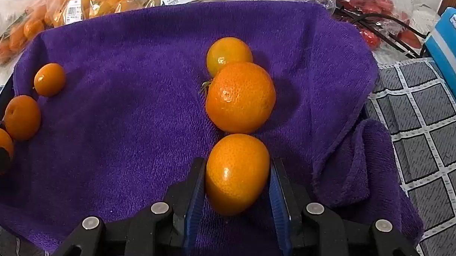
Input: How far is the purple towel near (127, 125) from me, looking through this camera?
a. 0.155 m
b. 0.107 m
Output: a.
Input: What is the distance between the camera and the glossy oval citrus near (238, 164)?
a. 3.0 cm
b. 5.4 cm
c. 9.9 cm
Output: c.
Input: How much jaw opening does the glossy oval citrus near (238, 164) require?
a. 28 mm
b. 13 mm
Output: a.
